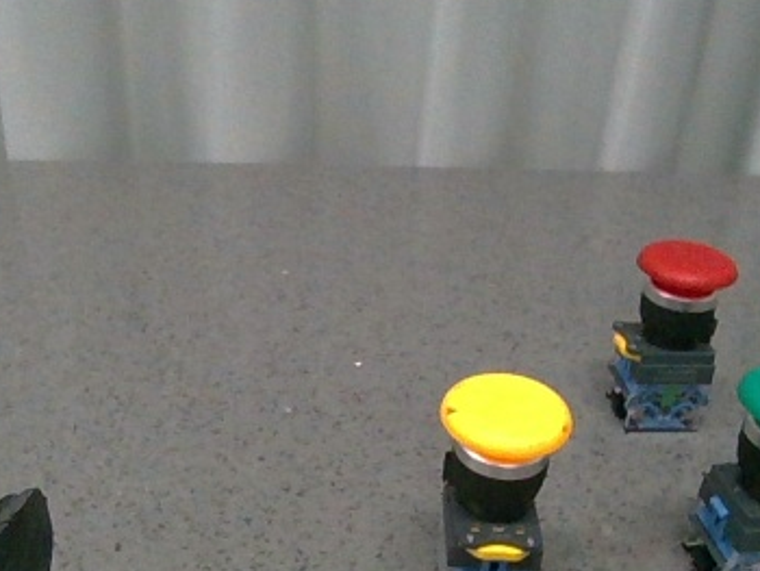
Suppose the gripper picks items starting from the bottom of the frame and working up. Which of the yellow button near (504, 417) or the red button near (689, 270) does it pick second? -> the red button
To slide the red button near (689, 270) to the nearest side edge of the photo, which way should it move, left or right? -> right
